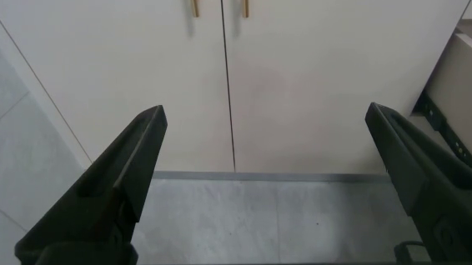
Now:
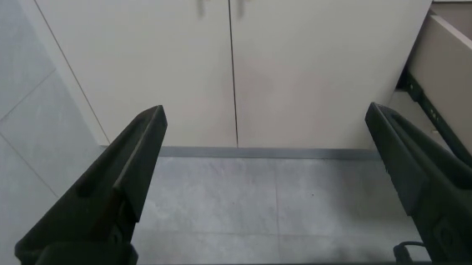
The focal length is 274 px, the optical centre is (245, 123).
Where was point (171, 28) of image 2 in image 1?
[157, 49]
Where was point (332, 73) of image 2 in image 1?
[340, 97]
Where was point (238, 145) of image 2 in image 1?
[235, 169]
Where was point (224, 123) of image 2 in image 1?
[220, 148]
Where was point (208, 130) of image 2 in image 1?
[202, 155]
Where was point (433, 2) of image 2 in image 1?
[461, 18]
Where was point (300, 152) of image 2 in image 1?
[303, 174]
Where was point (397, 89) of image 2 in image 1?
[414, 112]
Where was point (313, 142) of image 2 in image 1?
[318, 166]
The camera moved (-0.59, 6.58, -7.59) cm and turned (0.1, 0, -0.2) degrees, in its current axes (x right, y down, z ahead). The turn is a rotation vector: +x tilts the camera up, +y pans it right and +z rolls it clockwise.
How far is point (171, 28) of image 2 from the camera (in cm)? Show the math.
In image 1: (157, 49)
Lens distortion: small
With the camera's turn undone = (157, 49) rotated by (-0.1, 0, 0.2) degrees = (157, 49)
Shift in y = 49 - 28 = 21 px
Pixels from centre = 49 - 123 = -74 px
Depth = (focal length * move down - pixels from centre * move ahead) / shift = (274 * 6.58 - (-74) * (-7.59)) / 21 = (1802.92 - 561.66) / 21 = 1241.26 / 21 = 59.1 cm
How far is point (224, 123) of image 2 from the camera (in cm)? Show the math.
In image 1: (220, 148)
Lens distortion: small
With the camera's turn undone = (220, 148) rotated by (-0.1, 0, 0.2) degrees = (220, 148)
Shift in y = 148 - 123 = 25 px
Pixels from centre = 148 - 123 = 25 px
Depth = (focal length * move down - pixels from centre * move ahead) / shift = (274 * 6.58 - 25 * (-7.59)) / 25 = (1802.92 - (-189.75)) / 25 = 1992.67 / 25 = 79.7 cm
